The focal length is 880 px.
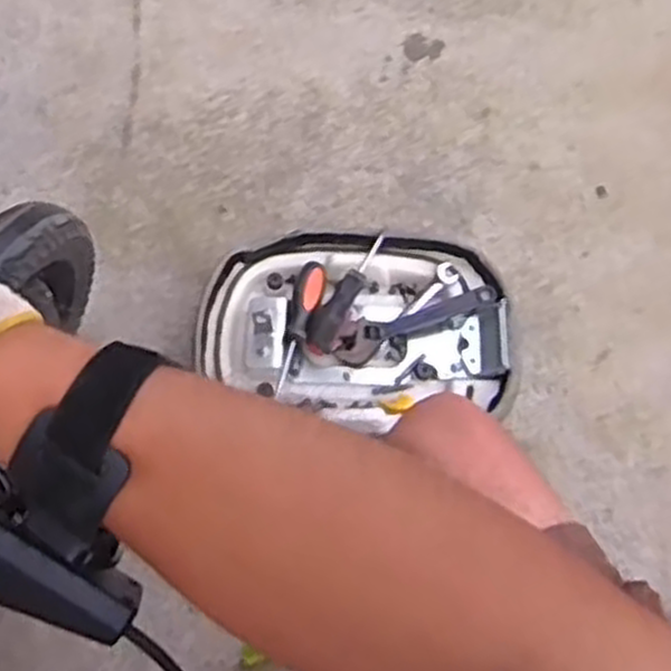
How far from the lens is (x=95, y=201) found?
3.804ft

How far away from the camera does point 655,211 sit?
1.234m

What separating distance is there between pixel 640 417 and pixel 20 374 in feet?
3.066

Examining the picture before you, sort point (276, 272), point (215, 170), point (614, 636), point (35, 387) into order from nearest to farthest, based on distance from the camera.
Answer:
1. point (614, 636)
2. point (35, 387)
3. point (276, 272)
4. point (215, 170)

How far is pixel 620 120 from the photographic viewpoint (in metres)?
1.288

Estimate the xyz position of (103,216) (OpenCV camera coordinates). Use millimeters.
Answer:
(-310, -159, 1155)

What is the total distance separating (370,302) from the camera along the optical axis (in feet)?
3.466

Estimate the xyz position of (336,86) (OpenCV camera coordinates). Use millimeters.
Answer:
(1, -373, 1289)

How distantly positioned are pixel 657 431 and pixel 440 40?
651 mm

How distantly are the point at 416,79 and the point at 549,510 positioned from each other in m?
0.865

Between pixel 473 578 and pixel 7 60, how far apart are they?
1.241 meters

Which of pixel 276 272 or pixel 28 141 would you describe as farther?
pixel 28 141

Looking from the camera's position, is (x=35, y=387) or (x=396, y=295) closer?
(x=35, y=387)

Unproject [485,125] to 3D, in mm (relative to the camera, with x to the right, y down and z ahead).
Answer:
(217, -303, 1251)

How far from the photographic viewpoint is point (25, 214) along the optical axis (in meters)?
0.785

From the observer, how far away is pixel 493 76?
4.316ft

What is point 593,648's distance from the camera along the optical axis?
24.5 cm

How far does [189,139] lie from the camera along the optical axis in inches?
48.15

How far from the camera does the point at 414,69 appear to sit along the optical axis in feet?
4.253

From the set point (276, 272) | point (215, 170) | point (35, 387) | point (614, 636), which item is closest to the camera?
point (614, 636)

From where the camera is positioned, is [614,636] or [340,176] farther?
[340,176]

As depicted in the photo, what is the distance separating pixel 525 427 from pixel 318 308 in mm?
288

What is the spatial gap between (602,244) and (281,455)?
40.03 inches
